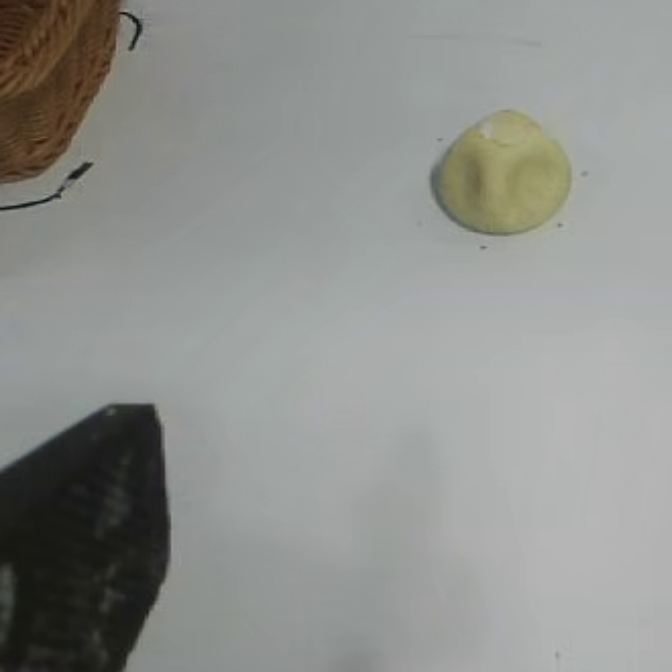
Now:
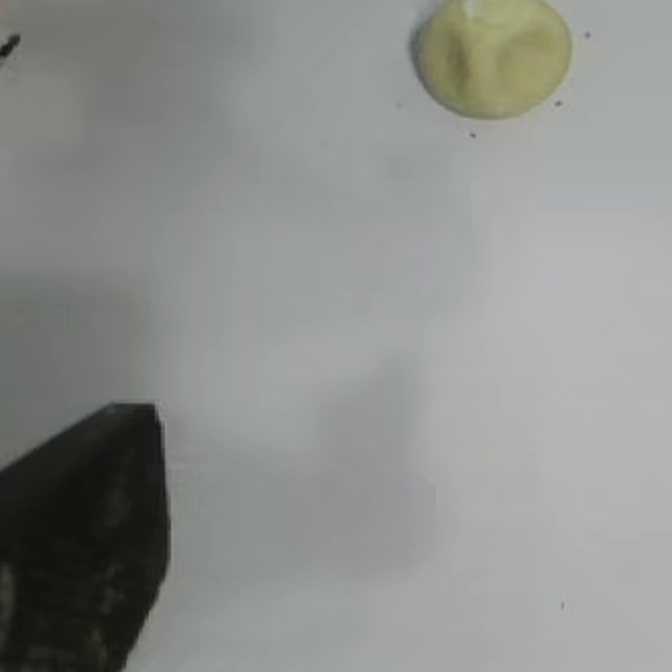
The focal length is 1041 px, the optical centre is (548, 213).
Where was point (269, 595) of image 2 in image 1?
[268, 628]
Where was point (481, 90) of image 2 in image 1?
[493, 203]
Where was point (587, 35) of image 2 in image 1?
[585, 175]
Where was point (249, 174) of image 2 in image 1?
[281, 271]
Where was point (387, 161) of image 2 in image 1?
[406, 264]
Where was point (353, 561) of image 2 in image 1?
[352, 598]
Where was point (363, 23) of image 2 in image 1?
[391, 162]
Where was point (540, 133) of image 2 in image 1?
[543, 246]
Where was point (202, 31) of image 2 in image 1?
[251, 164]
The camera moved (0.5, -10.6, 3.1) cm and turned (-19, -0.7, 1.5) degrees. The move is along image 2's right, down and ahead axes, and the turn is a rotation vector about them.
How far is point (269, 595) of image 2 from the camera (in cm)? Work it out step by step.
Match in image 1: (268, 628)
Lens distortion: small
With the camera's turn undone = (268, 628) rotated by (19, 0.7, -1.5) degrees = (307, 268)
Disparity in y = 268 − 595 = -327 px
Pixels from centre = 268 − 213 = 55 px
Depth = (focal length × move down − pixels from centre × move ahead) ÷ disparity = (1041 × (-10.6) − 55 × 3.1) ÷ (-327) = (-11034.6 − 170.5) ÷ (-327) = -11205.1 ÷ (-327) = 34.3 cm
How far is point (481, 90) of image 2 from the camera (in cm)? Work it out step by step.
Match in image 1: (493, 203)
Lens distortion: small
With the camera's turn undone = (493, 203) rotated by (19, 0.7, -1.5) degrees = (498, -155)
Disparity in y = -155 − 90 = -245 px
Pixels from centre = -155 − 213 = -368 px
Depth = (focal length × move down − pixels from centre × move ahead) ÷ disparity = (1041 × (-10.6) − (-368) × 3.1) ÷ (-245) = (-11034.6 − (-1140.8)) ÷ (-245) = -9893.8 ÷ (-245) = 40.4 cm
